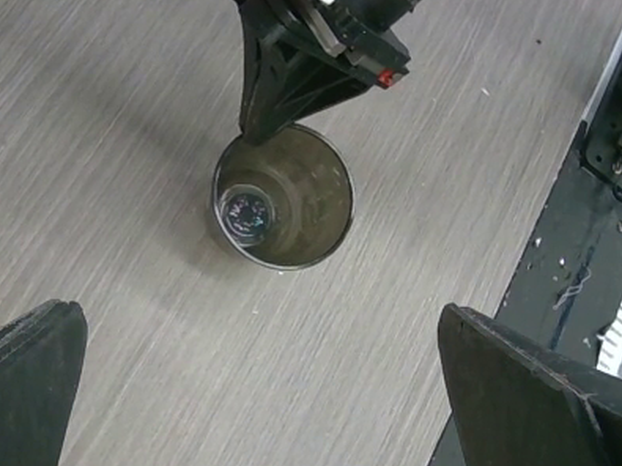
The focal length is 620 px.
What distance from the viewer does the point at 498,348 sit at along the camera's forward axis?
4.54 inches

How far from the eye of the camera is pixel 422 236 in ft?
1.65

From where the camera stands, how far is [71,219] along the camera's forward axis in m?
0.41

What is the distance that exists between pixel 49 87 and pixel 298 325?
243 mm

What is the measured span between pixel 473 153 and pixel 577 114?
0.416 ft

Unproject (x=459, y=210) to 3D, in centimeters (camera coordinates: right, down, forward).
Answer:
(12.2, -1.9, 52.1)

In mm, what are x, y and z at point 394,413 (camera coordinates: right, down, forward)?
(62, 136, 468)

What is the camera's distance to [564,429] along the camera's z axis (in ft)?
0.30

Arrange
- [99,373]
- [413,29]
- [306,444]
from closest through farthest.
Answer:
[99,373] → [306,444] → [413,29]

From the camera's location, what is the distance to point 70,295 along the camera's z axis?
40.0cm

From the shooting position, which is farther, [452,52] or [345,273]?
[452,52]

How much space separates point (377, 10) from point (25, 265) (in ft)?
0.90

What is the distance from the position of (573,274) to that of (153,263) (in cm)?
36.1

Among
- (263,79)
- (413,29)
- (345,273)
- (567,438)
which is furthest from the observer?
(413,29)

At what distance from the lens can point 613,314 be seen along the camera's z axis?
557mm

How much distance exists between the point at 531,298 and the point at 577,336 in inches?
2.11

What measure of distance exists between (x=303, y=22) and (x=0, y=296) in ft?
0.88

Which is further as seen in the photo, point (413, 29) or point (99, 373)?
point (413, 29)

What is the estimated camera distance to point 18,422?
0.349 feet

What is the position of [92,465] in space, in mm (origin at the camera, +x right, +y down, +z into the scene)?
(-141, 149, 386)

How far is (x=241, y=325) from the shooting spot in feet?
1.44

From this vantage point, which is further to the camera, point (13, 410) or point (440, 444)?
point (440, 444)

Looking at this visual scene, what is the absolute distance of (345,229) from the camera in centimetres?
37.0
